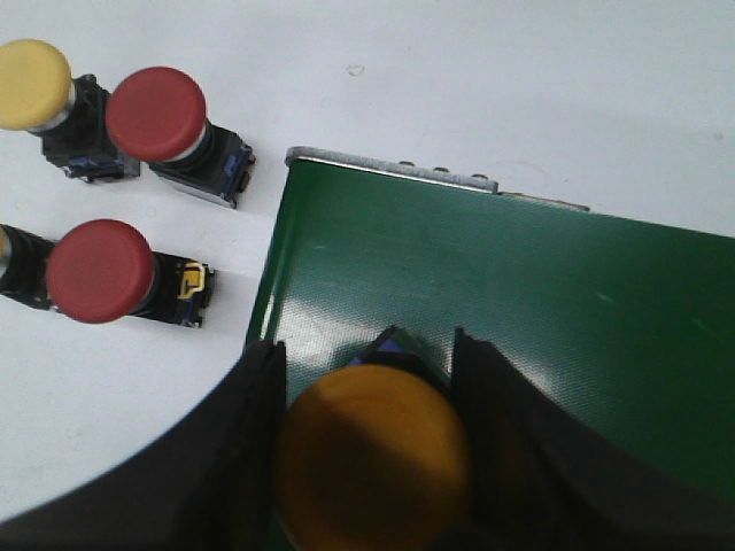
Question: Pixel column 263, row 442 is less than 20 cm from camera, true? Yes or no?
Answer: Yes

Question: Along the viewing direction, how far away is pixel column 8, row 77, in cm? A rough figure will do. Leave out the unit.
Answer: 22

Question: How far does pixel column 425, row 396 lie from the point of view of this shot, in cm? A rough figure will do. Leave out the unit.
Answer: 11

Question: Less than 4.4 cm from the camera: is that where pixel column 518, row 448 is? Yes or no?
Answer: No

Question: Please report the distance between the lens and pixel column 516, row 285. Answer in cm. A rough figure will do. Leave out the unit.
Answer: 20

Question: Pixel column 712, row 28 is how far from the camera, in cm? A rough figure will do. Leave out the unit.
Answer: 29

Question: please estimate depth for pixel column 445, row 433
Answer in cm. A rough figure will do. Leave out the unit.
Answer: 11

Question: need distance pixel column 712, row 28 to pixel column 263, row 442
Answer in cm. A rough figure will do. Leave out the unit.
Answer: 31

